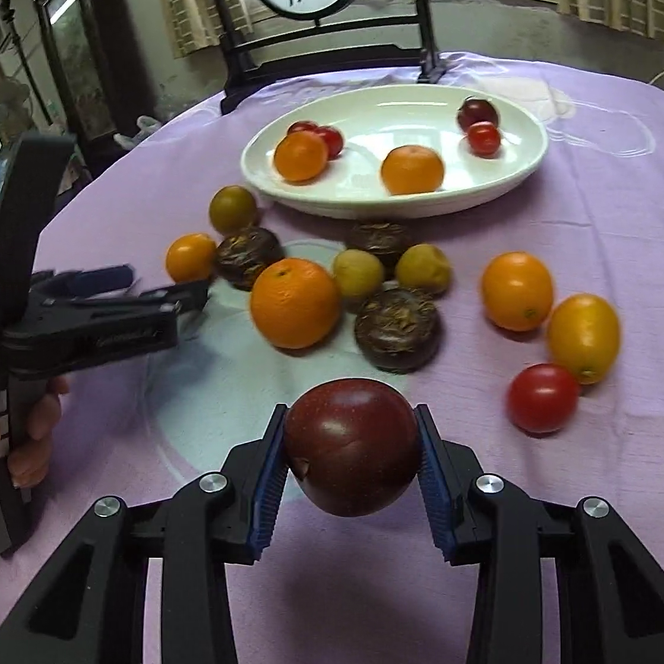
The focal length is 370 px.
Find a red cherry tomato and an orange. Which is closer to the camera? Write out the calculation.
Red cherry tomato: at (484, 138), depth ≈ 25.3 cm
Orange: at (296, 299), depth ≈ 16.5 cm
Compare the depths: 16.5 < 25.3
Answer: orange
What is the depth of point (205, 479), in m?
0.07
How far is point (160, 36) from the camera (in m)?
1.04
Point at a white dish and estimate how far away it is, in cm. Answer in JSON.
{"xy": [375, 119], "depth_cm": 34.3}
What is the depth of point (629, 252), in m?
0.18
